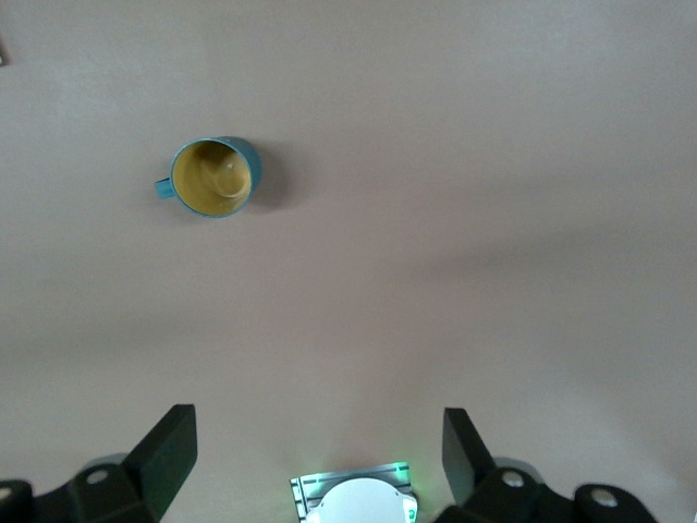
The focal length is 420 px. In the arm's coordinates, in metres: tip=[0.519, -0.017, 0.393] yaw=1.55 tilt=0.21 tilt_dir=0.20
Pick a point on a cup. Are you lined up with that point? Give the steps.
Cup: pixel (214, 179)
Where the gripper would land: (324, 213)
Error right in the image: about -0.134 m
Error up in the image: about 0.046 m
Image right, in the arm's axes = (cos(yaw), sin(yaw)) = (cos(1.55), sin(1.55)) = (0.021, 1.000)
Image up, in the arm's axes = (-sin(yaw), cos(yaw)) = (-1.000, 0.021)
Move = error right * image right + error up * image up = -0.134 * (0.021, 1.000) + 0.046 * (-1.000, 0.021) = (-0.049, -0.133) m
Target = tip + move = (0.519, -0.017) + (-0.049, -0.133) = (0.470, -0.150) m
Distance to move = sqrt((-0.049)^2 + (-0.133)^2) = 0.142 m
Lined up (within 0.02 m)? 0.142 >= 0.02, so no
